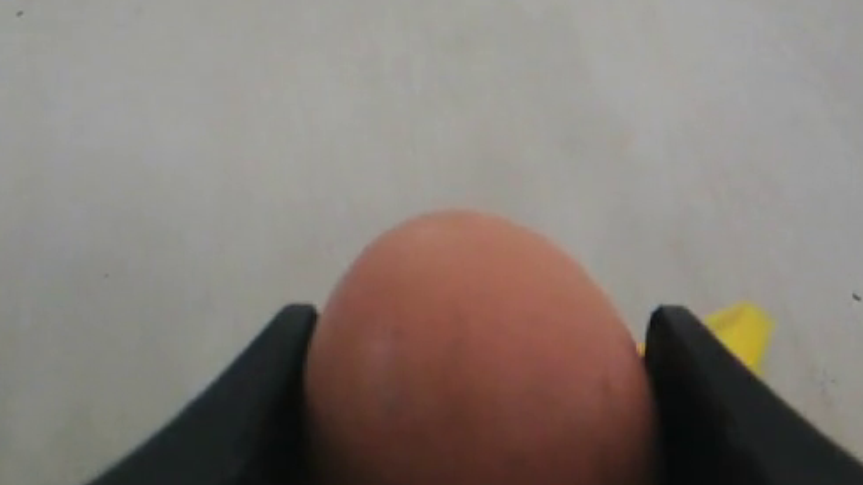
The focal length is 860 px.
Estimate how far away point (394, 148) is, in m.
0.262
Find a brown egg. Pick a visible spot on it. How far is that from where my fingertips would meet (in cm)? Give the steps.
Where the fingertips would meet: pixel (487, 368), depth ≈ 12.0 cm
Brown egg: pixel (484, 433), depth ≈ 8.5 cm
Ahead = object depth − fingertip depth = 8.5 − 12.0 = -3.5 cm
Right of the fingertips ≈ 0.0 cm
Down from the fingertips ≈ -0.3 cm
Total distance = √(ahead² + right² + down²) = √((-3.5)² + 0.0² + (-0.3)²) = 3.5 cm
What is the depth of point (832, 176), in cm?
22.9
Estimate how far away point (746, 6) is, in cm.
27.8
